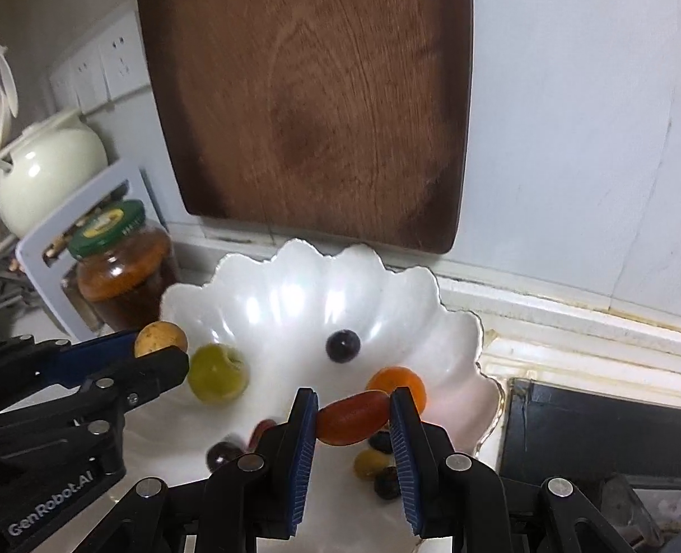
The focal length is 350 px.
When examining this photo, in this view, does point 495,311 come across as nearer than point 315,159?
No

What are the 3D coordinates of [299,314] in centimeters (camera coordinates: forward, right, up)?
(31.7, -3.8, -3.5)

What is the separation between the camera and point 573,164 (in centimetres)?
19.3

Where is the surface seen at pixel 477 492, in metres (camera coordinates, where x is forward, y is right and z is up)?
(0.060, 0.030, -0.047)

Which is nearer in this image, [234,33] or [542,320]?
[234,33]

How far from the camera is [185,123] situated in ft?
0.868

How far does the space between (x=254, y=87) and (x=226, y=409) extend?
0.830 ft

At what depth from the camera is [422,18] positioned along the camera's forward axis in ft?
0.497

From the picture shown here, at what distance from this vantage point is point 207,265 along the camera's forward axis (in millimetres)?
405

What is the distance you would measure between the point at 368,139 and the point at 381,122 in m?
0.015

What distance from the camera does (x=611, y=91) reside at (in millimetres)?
147

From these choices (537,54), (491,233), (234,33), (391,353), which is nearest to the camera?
(537,54)

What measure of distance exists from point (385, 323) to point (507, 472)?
16.0 cm

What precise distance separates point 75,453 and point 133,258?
0.231 metres

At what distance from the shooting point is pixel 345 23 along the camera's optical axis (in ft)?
0.556

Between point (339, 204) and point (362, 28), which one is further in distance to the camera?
point (339, 204)

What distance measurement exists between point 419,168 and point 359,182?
4.6cm

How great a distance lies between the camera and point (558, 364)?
262 mm

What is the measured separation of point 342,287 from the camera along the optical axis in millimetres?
313

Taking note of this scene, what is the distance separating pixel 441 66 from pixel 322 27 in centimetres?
7.8

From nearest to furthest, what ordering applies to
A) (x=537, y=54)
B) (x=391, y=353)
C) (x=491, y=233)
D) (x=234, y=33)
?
1. (x=537, y=54)
2. (x=234, y=33)
3. (x=491, y=233)
4. (x=391, y=353)

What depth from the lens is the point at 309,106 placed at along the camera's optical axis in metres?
0.217

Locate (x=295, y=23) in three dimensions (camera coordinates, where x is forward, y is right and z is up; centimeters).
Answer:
(17.9, -3.0, 16.5)
